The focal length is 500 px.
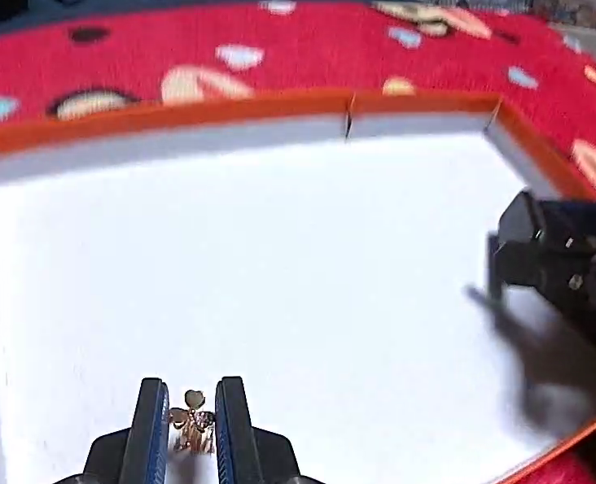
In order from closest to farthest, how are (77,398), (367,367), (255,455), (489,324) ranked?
(255,455) < (77,398) < (367,367) < (489,324)

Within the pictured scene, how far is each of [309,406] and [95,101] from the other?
20.3cm

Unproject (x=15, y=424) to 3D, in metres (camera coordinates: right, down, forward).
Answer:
(-0.087, 0.058, 0.132)

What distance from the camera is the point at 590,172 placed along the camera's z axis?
32.4cm

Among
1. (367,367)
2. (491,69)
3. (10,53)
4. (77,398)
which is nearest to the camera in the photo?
(77,398)

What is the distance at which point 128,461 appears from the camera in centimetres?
8.1

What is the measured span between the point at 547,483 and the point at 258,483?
14.0 centimetres

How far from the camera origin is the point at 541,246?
18.9 centimetres

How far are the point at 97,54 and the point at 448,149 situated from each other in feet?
0.755

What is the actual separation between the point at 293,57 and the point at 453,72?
0.433ft

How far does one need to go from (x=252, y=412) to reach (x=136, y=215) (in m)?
0.097

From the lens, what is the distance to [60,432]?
135 millimetres

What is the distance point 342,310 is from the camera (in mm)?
191

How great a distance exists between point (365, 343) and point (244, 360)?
0.047 m

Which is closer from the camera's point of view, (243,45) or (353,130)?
(353,130)

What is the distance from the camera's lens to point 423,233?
0.231 meters

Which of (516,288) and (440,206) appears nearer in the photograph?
(516,288)

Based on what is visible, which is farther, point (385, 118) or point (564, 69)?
point (564, 69)

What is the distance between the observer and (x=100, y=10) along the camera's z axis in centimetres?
107.2

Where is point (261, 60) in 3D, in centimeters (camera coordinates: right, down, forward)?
(-2.1, -12.1, 31.8)

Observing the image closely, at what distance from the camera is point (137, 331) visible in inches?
6.50

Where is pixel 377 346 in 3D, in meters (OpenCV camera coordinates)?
(0.030, 0.039, 0.183)

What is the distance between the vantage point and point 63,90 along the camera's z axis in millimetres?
261
